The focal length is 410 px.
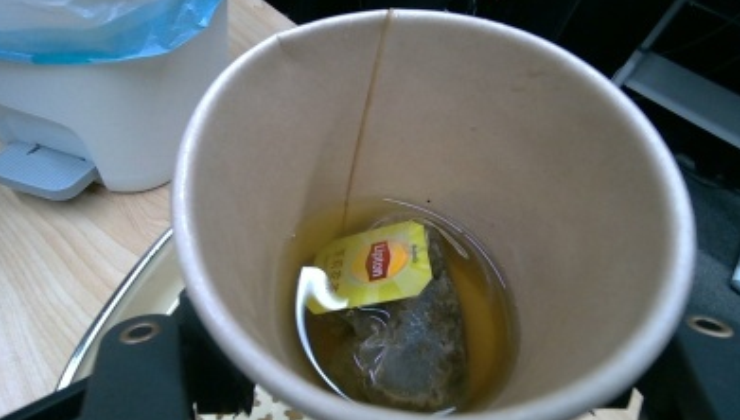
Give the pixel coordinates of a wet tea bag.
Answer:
(411,343)

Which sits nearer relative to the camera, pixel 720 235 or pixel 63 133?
pixel 63 133

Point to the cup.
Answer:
[434, 176]

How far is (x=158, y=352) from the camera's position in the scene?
0.203 feet

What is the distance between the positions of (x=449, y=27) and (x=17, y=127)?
0.351 m

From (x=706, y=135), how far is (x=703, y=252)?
1.928ft

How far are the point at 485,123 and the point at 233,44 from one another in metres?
0.493

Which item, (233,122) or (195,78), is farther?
(195,78)

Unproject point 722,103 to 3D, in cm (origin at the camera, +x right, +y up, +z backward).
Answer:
(128.6, 39.0, -152.4)

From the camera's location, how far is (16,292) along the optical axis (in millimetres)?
271

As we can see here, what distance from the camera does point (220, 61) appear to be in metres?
0.349

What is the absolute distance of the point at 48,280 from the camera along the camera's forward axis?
281mm

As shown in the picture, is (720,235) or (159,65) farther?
(720,235)

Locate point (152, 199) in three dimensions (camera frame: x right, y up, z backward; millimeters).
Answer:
(-184, 9, -343)

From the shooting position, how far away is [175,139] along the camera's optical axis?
1.086ft

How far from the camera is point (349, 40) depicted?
0.095 meters

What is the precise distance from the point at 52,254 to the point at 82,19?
0.170 metres

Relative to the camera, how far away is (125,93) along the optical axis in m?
0.275

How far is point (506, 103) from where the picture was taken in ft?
0.329
